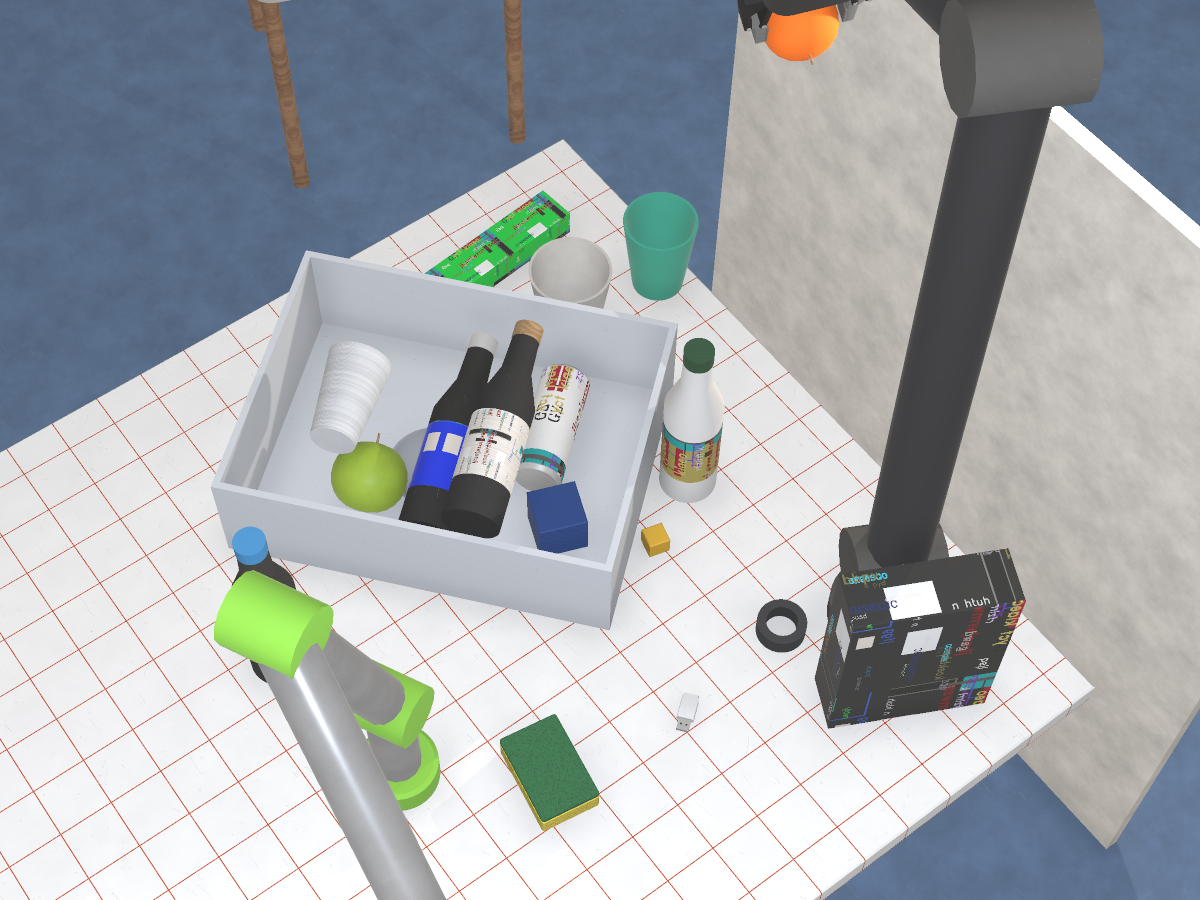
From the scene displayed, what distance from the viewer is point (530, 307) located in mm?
2047

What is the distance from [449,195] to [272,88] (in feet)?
1.320

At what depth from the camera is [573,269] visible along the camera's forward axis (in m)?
2.145

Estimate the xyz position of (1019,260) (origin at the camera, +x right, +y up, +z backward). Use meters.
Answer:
(0.460, 0.208, -2.157)

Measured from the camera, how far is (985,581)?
1.758 metres

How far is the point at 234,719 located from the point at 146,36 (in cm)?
196.5

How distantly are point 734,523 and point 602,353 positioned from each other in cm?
23.0

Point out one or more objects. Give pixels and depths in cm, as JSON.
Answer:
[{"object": "block", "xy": [655, 539], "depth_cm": 199.7}, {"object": "cup", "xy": [348, 395], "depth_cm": 195.0}]

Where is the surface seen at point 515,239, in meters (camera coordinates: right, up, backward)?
(-0.094, 0.234, -2.187)

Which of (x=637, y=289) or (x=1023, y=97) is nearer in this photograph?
(x=1023, y=97)

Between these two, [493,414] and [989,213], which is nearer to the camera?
[989,213]

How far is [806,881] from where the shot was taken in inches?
71.94

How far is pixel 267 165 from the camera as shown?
337.5cm

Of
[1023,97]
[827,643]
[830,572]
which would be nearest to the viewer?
[1023,97]

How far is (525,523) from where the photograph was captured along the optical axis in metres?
2.028

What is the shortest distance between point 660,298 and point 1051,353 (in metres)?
0.442

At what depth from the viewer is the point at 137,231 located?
3.294m

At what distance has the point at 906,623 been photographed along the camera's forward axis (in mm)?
1743
